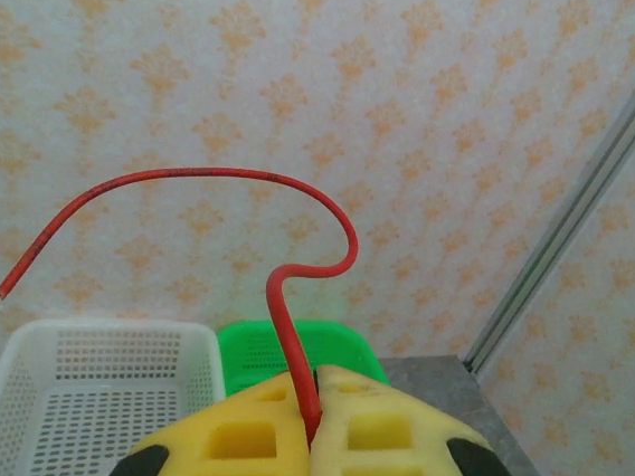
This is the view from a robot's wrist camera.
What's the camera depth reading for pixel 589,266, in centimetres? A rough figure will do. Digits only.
76

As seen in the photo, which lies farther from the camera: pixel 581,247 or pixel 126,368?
pixel 581,247

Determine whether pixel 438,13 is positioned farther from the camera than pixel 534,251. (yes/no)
No.

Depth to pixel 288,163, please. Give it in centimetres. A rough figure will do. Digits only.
58

